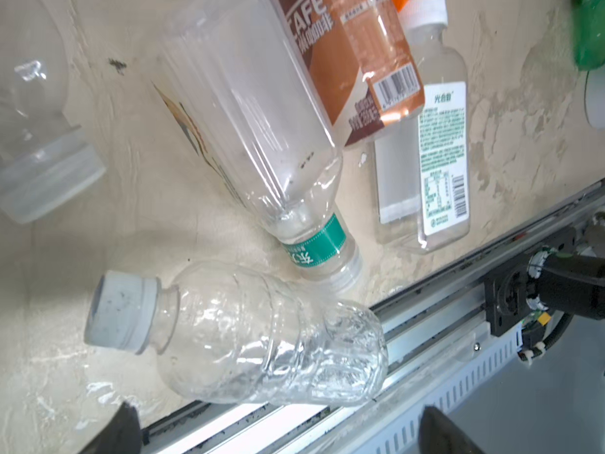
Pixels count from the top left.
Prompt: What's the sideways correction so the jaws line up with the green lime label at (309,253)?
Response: 1.8 centimetres right

